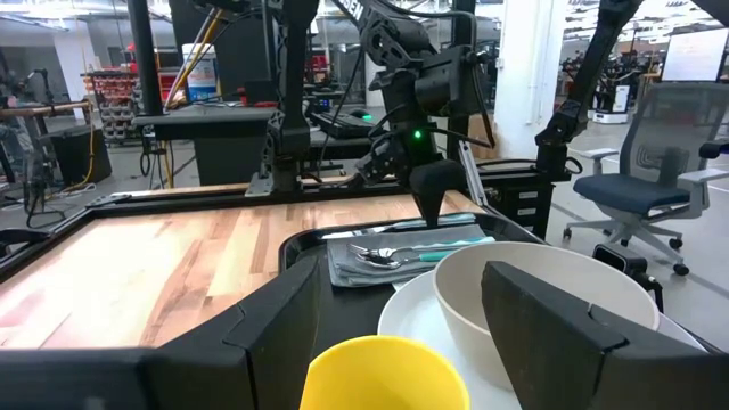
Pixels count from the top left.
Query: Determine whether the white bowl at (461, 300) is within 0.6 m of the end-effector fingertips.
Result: yes
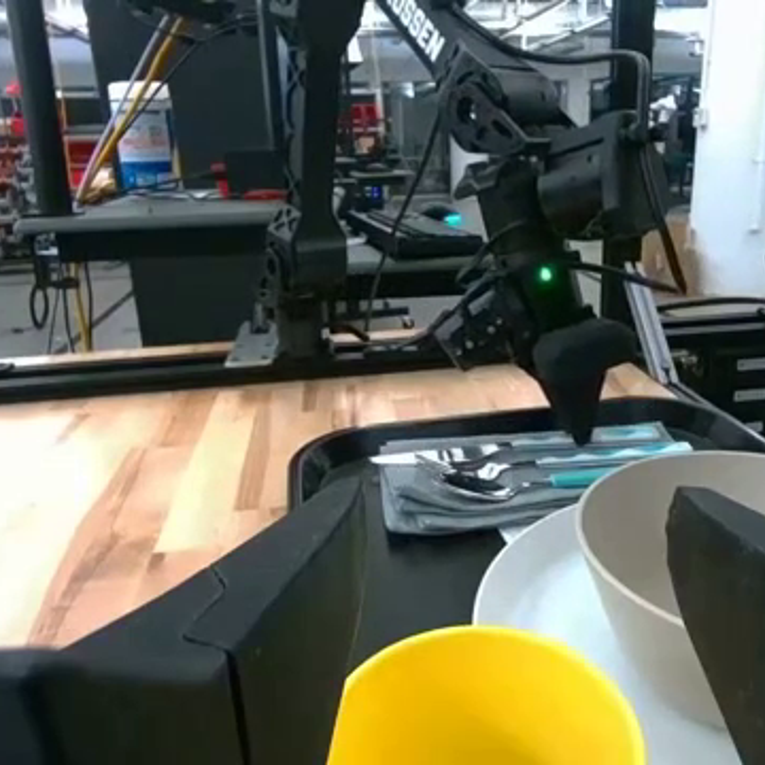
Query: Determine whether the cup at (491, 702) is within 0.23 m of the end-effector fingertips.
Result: yes
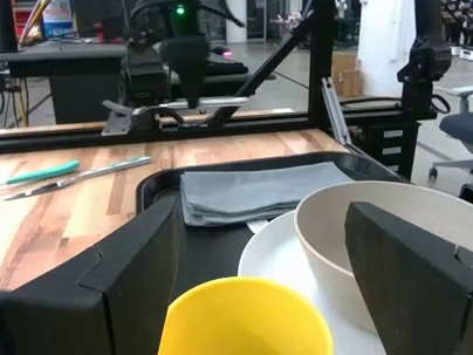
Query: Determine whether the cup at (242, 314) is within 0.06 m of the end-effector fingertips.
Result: no
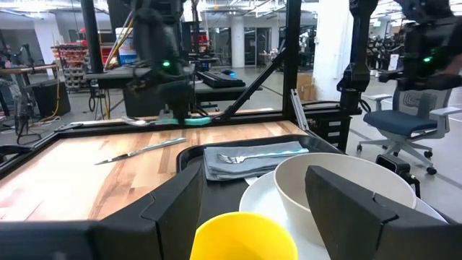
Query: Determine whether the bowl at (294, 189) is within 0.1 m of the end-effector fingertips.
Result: no
